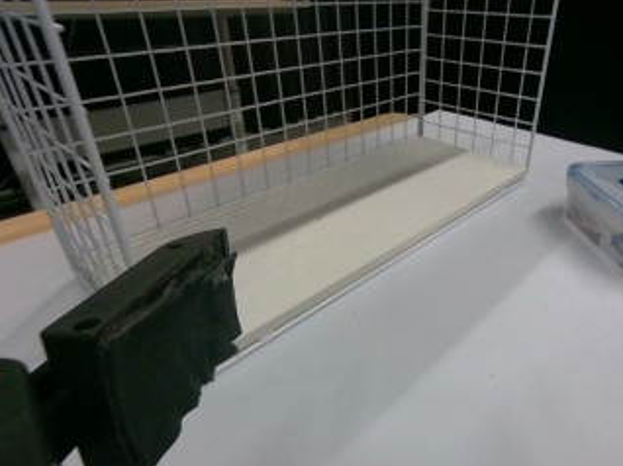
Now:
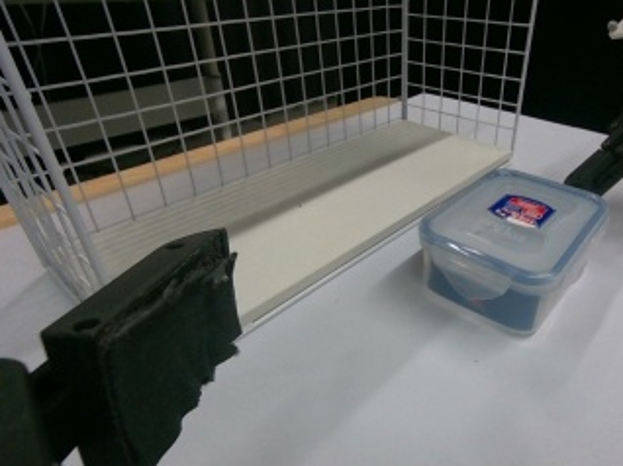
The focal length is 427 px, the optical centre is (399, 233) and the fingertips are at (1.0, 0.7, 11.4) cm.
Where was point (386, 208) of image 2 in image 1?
[404, 223]
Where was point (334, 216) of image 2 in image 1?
[352, 229]
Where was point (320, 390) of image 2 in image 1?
[336, 399]
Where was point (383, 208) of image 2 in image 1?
[400, 222]
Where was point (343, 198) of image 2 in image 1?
[361, 212]
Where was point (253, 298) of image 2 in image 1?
[274, 308]
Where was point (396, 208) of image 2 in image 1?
[412, 223]
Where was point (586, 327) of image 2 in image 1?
[603, 341]
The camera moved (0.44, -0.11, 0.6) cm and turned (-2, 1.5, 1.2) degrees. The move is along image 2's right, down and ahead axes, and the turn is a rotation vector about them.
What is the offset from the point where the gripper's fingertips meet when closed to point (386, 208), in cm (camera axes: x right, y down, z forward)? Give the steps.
Match in image 1: (404, 223)
Lens distortion: small
Without the rotation = (404, 223) rotated by (2, -1.5, -1.2) degrees = (392, 208)
Parallax in x = 392 - 386 = 6 px, too small to triangulate
Depth ≈ 35.5 cm
Right of the camera = (x - centre x) * depth / focal length = (386 - 399) * 35.5 / 427 = -1.1 cm
Down from the camera = (y - centre y) * depth / focal length = (208 - 233) * 35.5 / 427 = -2.1 cm
From the fingertips = (right, down, depth) - fingertips = (-1.1, -2.1, 35.5) - (1.0, 0.7, 11.4) = (-2.1, -2.8, 24.1) cm
If I closed now, would that point be between the fingertips? no
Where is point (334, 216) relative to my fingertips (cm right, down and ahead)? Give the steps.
Match in image 1: (352, 229)
Lens distortion: small
Without the rotation = (352, 229) rotated by (2, -1.5, -1.2) degrees = (340, 215)
Parallax in x = 340 - 334 = 6 px, too small to triangulate
Depth ≈ 34.3 cm
Right of the camera = (x - centre x) * depth / focal length = (334 - 399) * 34.3 / 427 = -5.2 cm
Down from the camera = (y - centre y) * depth / focal length = (216 - 233) * 34.3 / 427 = -1.4 cm
From the fingertips = (right, down, depth) - fingertips = (-5.2, -1.4, 34.3) - (1.0, 0.7, 11.4) = (-6.2, -2.1, 22.9) cm
If I closed now, would that point be between the fingertips? no
